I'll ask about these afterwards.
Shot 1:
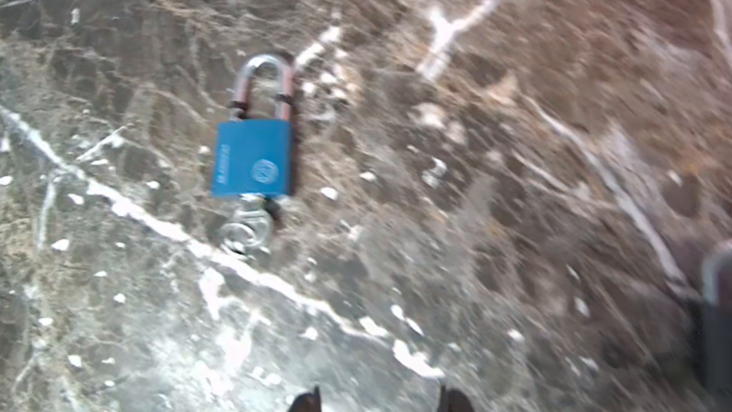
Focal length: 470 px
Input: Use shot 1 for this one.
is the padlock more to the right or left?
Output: Left.
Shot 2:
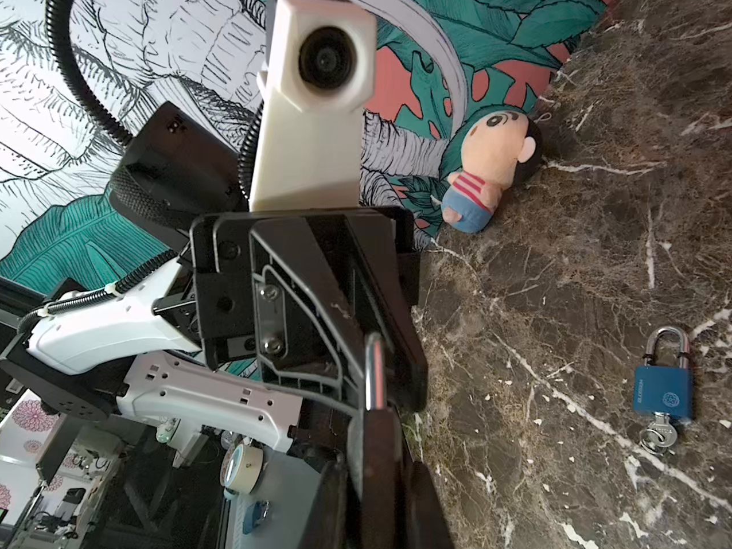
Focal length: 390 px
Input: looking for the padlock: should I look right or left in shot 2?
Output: Right.
